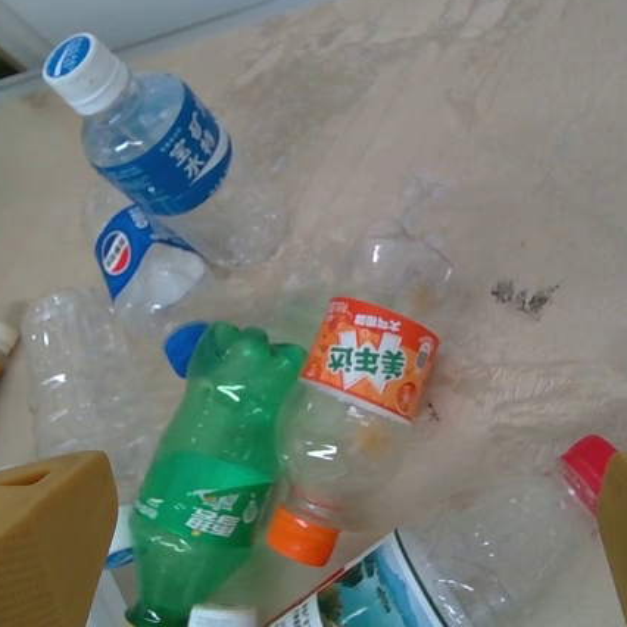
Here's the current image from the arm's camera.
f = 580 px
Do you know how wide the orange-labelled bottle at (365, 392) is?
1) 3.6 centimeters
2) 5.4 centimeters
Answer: 2
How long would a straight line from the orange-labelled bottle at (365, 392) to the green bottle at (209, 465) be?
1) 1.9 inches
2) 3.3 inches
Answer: 2
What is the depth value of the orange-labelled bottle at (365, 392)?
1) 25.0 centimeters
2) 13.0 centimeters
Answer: 1
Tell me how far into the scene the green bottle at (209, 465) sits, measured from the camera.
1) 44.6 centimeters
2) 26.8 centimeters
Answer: 2
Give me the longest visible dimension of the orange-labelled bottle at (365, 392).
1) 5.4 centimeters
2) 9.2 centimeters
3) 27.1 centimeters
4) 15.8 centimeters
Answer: 4
